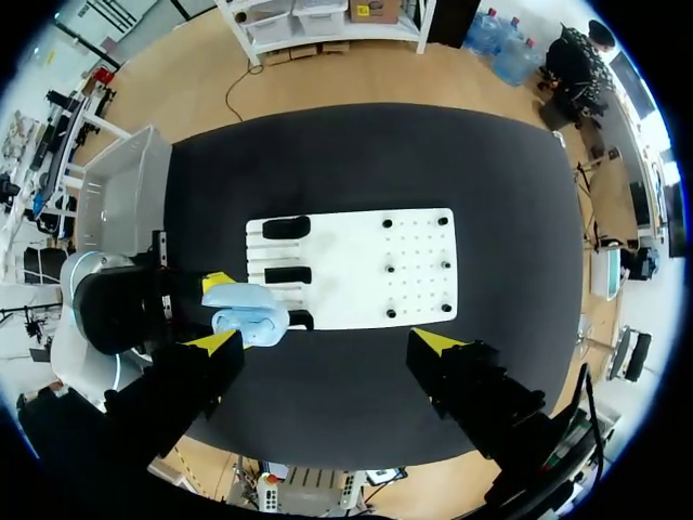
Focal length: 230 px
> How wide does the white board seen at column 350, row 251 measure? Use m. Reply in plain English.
The span of the white board seen at column 350, row 251 from edge to edge is 0.157 metres.
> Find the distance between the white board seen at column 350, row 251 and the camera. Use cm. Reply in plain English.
The white board seen at column 350, row 251 is at a depth of 30.2 centimetres.
